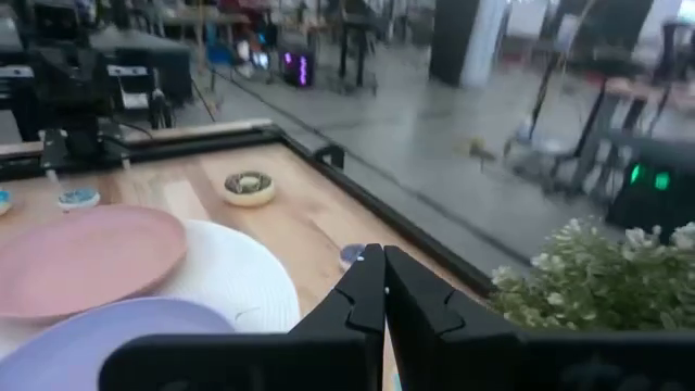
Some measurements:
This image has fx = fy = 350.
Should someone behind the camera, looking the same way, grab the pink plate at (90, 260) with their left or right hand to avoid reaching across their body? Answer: Left.
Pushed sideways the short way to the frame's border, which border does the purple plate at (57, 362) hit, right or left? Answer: Left.
